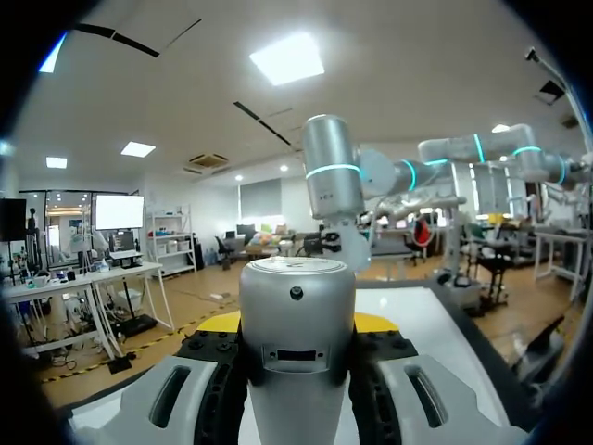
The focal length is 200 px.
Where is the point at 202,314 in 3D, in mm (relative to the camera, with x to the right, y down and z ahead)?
(-1225, 1062, 2058)

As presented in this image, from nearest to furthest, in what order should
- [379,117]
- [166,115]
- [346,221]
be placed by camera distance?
[346,221] → [166,115] → [379,117]

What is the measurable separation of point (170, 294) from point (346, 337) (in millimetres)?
3552

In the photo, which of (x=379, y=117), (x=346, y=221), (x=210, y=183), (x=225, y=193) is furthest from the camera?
(x=225, y=193)

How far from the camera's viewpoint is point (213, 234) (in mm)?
5450

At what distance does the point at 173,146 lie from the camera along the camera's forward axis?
2796 mm

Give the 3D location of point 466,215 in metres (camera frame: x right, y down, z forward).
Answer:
(4.252, -0.356, 3.713)

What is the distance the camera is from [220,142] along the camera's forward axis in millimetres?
3122

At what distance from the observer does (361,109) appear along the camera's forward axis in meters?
2.415

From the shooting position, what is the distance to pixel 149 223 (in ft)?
11.949

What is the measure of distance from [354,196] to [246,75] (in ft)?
6.970

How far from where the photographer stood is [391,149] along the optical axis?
12.767 ft

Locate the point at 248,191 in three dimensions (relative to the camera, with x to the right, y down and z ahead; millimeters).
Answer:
(-1568, -1139, 5686)

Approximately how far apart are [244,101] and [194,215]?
3.822 m

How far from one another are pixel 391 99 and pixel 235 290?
3.797m

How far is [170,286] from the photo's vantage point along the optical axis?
10.147 ft

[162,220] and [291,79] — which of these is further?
[162,220]

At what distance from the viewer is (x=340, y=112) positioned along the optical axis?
8.260ft

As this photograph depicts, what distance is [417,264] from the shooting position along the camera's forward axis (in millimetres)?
3599

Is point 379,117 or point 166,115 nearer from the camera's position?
point 166,115

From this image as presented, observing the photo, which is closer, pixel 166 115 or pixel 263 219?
pixel 166 115

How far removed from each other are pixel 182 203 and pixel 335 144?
5.357 m

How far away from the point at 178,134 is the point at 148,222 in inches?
95.06
